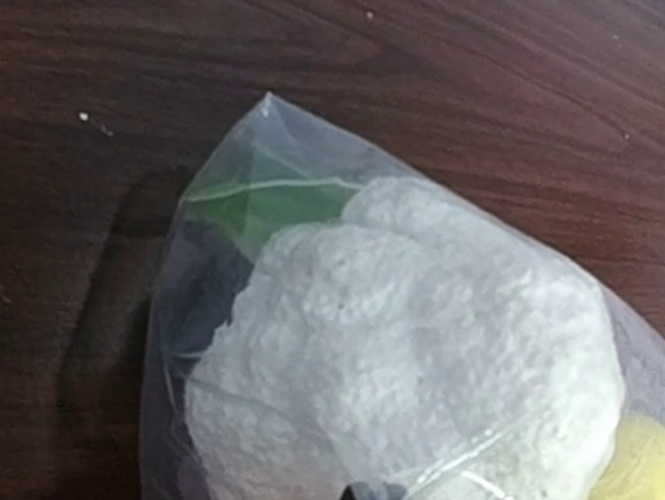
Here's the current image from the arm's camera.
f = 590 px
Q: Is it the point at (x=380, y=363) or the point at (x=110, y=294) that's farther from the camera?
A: The point at (x=110, y=294).
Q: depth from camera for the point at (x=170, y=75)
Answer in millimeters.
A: 205 millimetres.
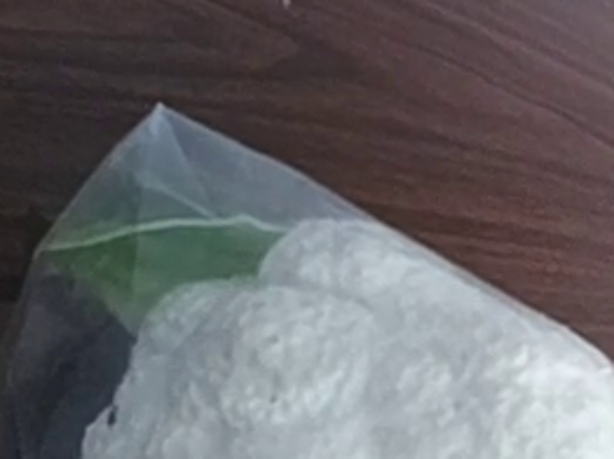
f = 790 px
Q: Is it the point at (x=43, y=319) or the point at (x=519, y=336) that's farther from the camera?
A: The point at (x=43, y=319).
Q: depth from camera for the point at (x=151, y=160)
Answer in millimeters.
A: 217 millimetres.
